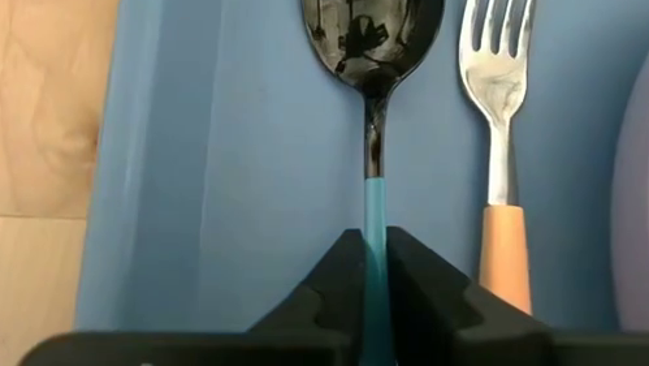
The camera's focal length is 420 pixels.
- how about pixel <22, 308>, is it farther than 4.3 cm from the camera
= Yes.
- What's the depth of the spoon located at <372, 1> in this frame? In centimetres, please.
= 11.5
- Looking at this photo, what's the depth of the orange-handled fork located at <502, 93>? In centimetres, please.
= 13.0
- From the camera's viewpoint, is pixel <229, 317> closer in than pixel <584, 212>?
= Yes.
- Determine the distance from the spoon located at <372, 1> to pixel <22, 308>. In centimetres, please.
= 12.0
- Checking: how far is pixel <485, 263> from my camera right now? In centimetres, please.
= 11.4
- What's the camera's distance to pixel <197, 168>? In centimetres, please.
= 11.3
